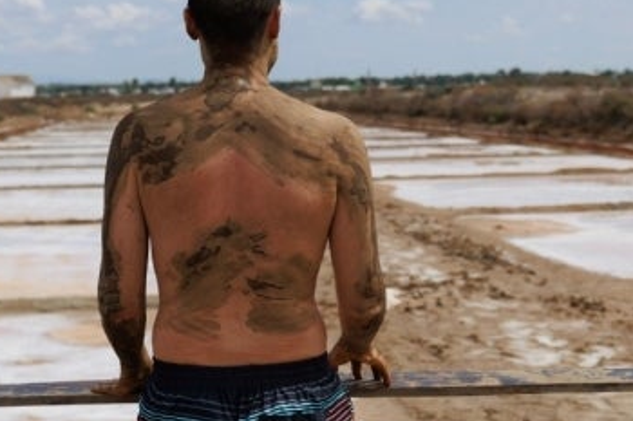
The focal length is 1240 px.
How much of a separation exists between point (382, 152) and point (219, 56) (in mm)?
26306

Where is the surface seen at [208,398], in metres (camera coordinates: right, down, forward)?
(-0.19, 0.33, 2.17)

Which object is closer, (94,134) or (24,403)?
(24,403)

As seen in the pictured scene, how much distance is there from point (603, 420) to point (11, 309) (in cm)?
445

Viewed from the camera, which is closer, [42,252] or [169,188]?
[169,188]

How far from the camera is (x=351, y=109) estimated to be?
64.8 m

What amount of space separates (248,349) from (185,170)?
13.2 inches

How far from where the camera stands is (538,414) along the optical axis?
20.2 feet

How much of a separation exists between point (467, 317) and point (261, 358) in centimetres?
643

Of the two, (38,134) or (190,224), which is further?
(38,134)

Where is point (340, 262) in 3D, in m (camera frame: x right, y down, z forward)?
(0.04, 0.10, 2.27)

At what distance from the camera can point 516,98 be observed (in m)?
45.0

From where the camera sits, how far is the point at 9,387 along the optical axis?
283 cm

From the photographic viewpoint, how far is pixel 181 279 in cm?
221

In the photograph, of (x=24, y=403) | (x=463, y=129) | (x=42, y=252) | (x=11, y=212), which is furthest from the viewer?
(x=463, y=129)

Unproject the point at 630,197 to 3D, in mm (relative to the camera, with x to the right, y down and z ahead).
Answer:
(4039, -171, 16398)

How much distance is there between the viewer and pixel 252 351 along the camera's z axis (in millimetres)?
2200

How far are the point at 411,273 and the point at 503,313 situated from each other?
196 cm

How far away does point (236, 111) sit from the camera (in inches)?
87.1

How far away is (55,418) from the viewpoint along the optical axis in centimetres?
593

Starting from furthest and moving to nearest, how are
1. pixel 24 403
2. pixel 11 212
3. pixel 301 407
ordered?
1. pixel 11 212
2. pixel 24 403
3. pixel 301 407

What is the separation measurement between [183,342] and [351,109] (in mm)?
62870

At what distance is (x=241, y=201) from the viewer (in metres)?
2.18
